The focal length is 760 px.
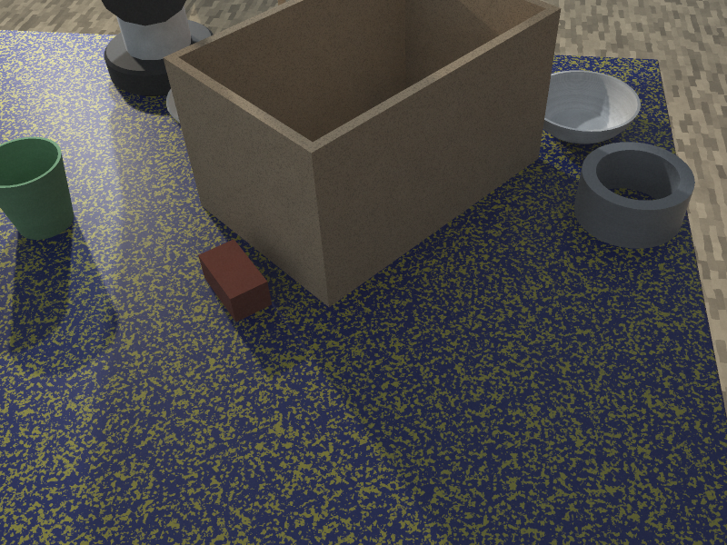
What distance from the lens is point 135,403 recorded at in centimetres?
61.2

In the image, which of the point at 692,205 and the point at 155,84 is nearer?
the point at 155,84

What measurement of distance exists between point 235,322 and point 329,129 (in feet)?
0.92

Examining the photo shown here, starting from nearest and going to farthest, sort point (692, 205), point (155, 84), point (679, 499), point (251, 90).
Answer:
1. point (679, 499)
2. point (251, 90)
3. point (155, 84)
4. point (692, 205)

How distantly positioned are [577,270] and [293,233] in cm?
26.2

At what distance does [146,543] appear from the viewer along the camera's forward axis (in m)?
0.53

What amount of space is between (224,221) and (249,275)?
0.11 meters

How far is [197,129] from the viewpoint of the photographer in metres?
0.69

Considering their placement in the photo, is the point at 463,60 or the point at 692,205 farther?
the point at 692,205

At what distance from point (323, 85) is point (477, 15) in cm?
17.3

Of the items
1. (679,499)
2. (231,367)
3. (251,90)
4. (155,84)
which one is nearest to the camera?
(679,499)

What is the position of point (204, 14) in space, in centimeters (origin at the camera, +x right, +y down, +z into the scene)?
(-57.8, -94.2, 275.6)

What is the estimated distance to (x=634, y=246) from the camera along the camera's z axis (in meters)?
0.71

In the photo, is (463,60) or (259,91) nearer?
(463,60)

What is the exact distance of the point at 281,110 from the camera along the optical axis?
778 millimetres

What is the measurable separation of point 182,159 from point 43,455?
0.37 metres

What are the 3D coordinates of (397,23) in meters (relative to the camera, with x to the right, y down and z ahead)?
(0.038, -0.275, 0.833)

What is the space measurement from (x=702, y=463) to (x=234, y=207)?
0.45m

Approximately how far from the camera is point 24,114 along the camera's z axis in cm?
91.6

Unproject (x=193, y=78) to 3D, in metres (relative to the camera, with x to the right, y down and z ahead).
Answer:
(-0.143, -0.163, 0.637)

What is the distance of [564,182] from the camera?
782 millimetres

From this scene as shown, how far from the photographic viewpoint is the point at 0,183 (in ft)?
2.45

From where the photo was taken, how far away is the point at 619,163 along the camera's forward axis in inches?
29.48
